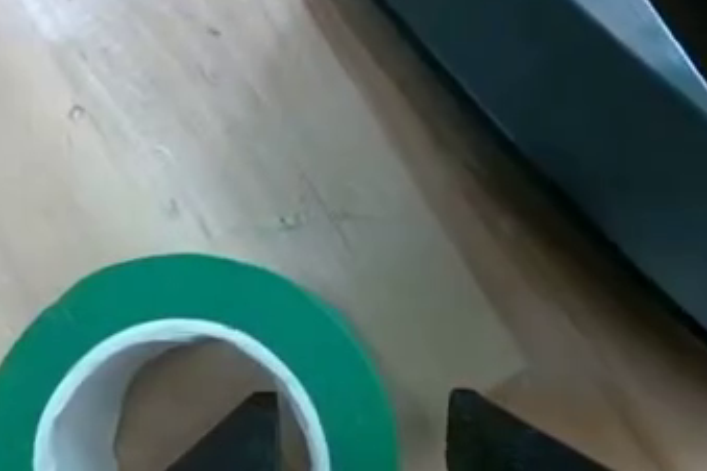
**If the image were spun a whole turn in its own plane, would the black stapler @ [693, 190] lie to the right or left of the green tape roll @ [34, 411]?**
right

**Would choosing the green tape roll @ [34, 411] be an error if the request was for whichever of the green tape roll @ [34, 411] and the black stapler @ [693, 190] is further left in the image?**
no

